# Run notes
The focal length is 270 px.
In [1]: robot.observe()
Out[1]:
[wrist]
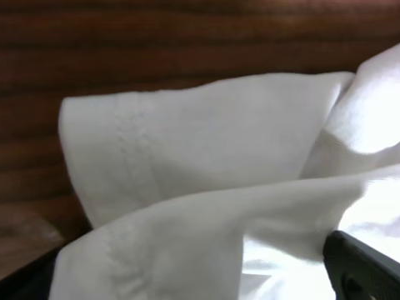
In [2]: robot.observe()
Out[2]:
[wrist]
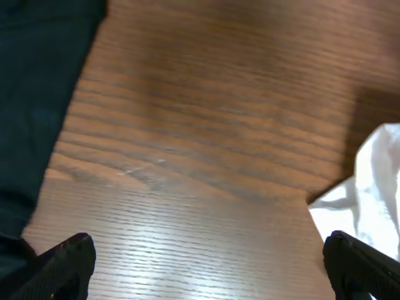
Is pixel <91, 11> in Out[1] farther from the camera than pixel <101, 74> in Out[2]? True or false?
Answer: false
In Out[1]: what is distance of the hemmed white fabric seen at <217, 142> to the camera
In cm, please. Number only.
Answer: 8.8
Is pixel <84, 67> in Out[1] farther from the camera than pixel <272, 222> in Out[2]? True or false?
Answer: false
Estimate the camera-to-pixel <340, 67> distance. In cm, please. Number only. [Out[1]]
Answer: 10.1
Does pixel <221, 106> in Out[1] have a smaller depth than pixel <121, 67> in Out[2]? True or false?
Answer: true
